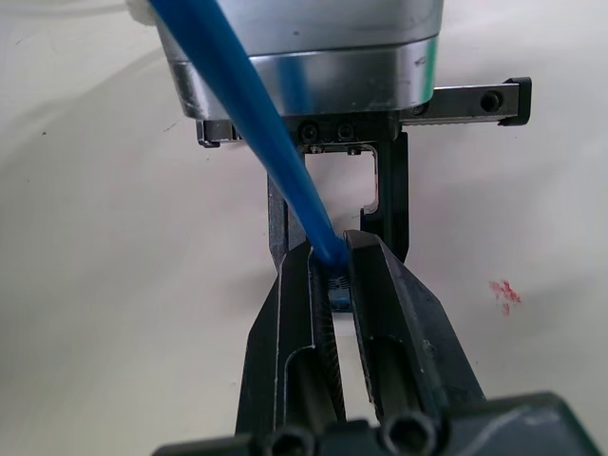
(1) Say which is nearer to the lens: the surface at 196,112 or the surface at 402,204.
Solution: surface at 196,112
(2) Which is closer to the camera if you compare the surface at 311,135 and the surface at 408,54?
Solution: surface at 408,54
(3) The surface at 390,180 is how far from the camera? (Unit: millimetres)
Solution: 116
